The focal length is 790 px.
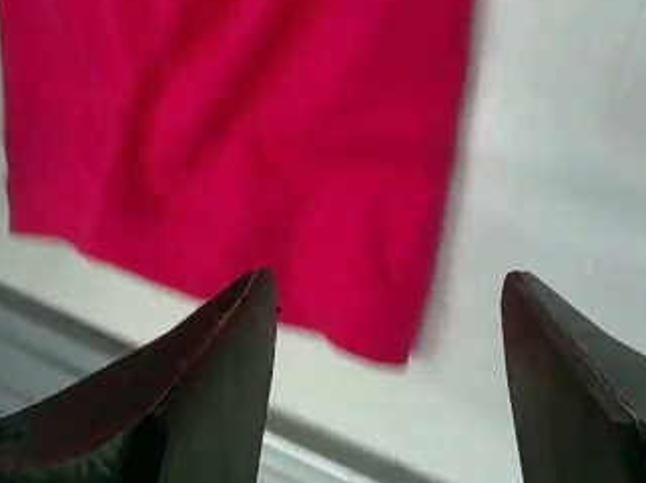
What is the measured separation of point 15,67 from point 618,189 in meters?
0.246

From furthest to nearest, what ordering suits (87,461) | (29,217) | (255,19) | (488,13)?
1. (29,217)
2. (255,19)
3. (488,13)
4. (87,461)

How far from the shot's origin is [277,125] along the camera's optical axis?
26.2 cm

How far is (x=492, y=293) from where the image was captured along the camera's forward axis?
0.812 feet

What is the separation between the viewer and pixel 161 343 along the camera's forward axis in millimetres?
109

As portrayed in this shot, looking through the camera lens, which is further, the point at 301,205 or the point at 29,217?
the point at 29,217

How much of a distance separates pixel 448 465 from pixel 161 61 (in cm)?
17.4

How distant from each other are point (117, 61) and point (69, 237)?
0.288 feet

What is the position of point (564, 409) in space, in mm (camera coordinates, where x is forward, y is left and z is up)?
(96, -30, -21)

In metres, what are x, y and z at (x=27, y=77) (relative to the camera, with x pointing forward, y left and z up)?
(0.329, 0.120, 0.067)

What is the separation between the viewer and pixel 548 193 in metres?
0.226

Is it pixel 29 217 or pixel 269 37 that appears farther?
pixel 29 217

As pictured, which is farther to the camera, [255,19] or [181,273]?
[181,273]

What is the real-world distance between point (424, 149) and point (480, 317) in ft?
0.190

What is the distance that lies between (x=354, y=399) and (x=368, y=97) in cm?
11.4

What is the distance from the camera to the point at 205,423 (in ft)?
0.319

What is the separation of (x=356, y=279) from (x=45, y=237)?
161mm

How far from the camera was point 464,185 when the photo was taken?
24.1 cm

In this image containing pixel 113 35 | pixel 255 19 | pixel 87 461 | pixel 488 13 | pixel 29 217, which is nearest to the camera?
pixel 87 461

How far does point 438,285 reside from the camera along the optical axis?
257 millimetres

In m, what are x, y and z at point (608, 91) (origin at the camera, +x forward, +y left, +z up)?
(0.207, -0.078, 0.041)

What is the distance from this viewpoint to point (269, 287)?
0.472ft

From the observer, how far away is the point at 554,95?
0.216m
